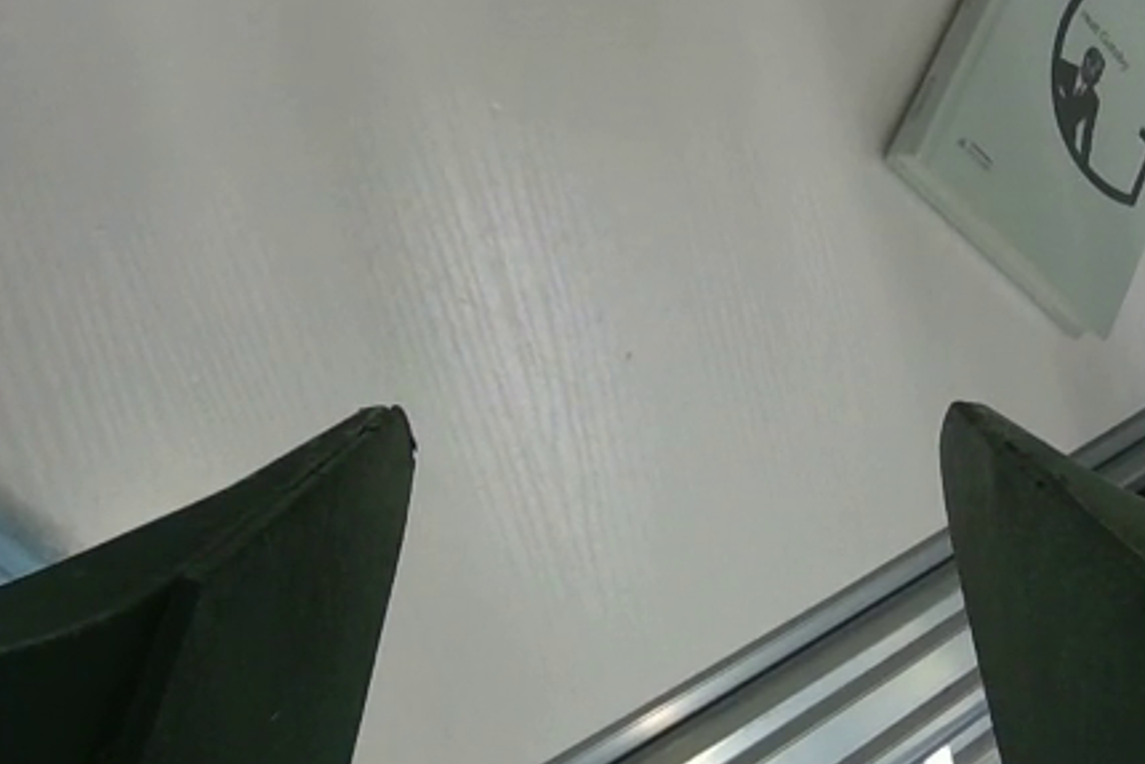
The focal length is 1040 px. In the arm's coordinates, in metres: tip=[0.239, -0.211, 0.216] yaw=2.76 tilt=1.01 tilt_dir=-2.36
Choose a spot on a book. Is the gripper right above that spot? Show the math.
Book: pixel (1045, 126)
Going straight down, the gripper lands at: (332, 377)
Gap right in the picture ≈ 0.309 m
Gap up in the picture ≈ 0.103 m
Picture right, in the arm's axes = (cos(yaw), sin(yaw)) = (cos(2.76), sin(2.76)) = (-0.928, 0.372)
Picture up, in the arm's axes = (-sin(yaw), cos(yaw)) = (-0.372, -0.928)
Move = gap right * picture right + gap up * picture up = 0.309 * (-0.928, 0.372) + 0.103 * (-0.372, -0.928) = (-0.325, 0.019) m
Goal = tip + move = (0.239, -0.211) + (-0.325, 0.019) = (-0.086, -0.192) m
Length of the move = sqrt((-0.325)^2 + 0.019^2) = 0.326 m
Lined up (within 0.02 m)? 0.326 >= 0.02, so no
